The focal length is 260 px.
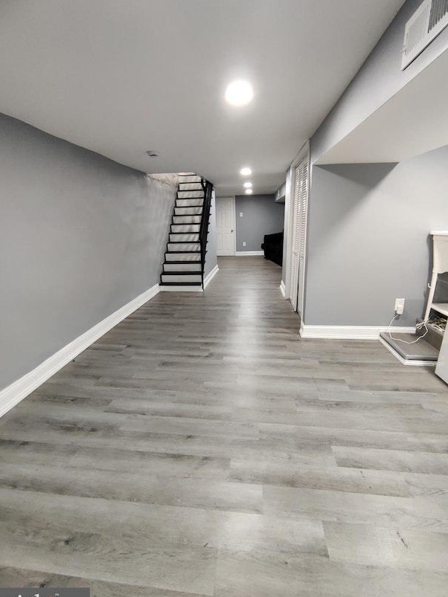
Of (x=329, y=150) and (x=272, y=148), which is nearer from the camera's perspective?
(x=329, y=150)

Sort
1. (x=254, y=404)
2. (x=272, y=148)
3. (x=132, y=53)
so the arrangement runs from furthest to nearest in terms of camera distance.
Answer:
(x=272, y=148) → (x=254, y=404) → (x=132, y=53)

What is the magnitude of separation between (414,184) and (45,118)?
11.0ft

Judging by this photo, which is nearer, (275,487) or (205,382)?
(275,487)

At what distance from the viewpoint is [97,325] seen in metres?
3.23

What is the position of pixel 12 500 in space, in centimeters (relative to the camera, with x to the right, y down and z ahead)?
(-109, 104, 134)

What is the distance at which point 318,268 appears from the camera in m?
2.98

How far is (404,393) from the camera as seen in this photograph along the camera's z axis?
6.83 feet

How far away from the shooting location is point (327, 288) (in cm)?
302

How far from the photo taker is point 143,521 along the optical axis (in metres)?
1.22

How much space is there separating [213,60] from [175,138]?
1356 mm

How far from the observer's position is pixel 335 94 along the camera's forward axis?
1761 mm

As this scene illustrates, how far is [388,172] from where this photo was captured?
8.86 feet

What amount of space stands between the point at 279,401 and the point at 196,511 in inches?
38.4

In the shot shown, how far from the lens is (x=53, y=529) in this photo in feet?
3.94

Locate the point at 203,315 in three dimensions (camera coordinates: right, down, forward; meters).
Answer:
(-0.31, 0.26, 3.96)

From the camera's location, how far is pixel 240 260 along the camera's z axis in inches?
355

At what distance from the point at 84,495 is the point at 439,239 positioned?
3566 millimetres

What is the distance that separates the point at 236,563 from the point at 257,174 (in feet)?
16.7

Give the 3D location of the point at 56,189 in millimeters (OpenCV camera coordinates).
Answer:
(-1561, -1015, 2494)

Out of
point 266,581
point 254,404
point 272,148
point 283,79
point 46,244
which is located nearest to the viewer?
point 266,581

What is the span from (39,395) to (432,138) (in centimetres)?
347

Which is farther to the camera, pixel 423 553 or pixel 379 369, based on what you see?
pixel 379 369
